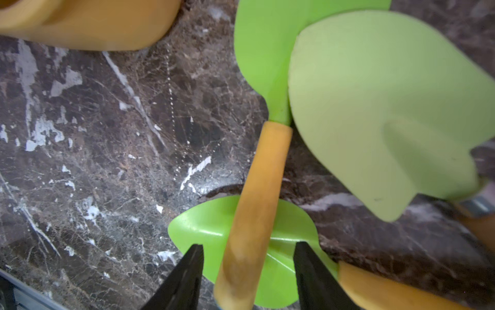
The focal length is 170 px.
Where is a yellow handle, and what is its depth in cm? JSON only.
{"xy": [257, 187], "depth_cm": 9.2}
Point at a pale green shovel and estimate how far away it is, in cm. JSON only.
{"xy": [375, 94], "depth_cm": 8.5}
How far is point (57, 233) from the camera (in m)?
0.200
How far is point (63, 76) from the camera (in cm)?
15.4
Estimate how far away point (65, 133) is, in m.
0.166
